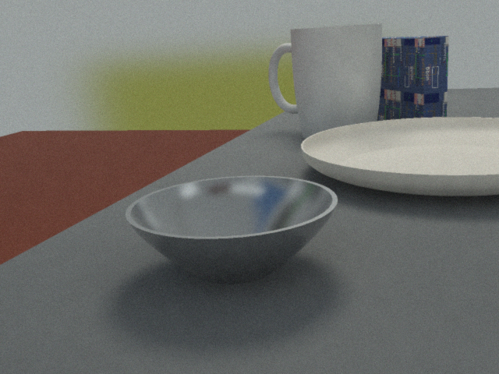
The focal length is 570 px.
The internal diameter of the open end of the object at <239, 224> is 9.5 centimeters.
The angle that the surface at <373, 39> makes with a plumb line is 0°.
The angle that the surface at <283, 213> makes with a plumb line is 43°.
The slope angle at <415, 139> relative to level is 21°.
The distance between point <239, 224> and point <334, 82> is 28.4 centimeters.
